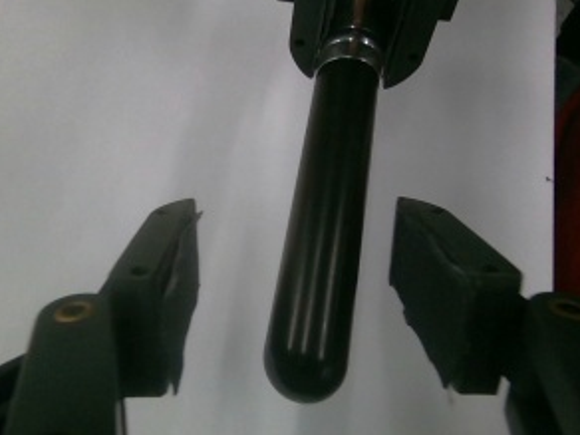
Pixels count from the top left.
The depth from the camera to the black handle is 8 centimeters.
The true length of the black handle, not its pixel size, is 8 centimeters.
